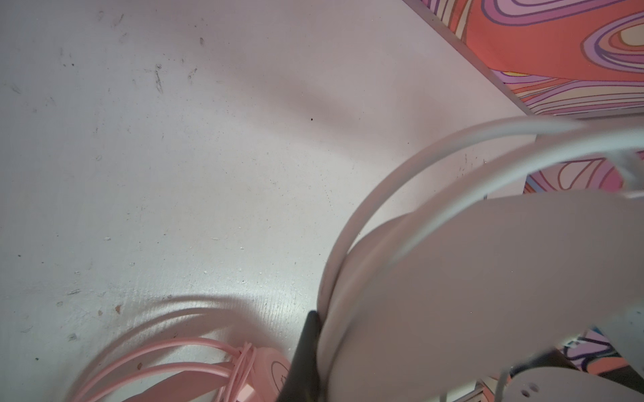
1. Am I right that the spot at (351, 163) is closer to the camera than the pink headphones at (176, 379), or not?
No
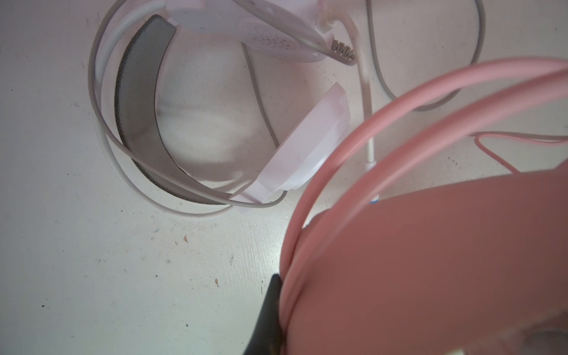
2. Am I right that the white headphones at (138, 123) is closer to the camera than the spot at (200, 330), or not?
Yes
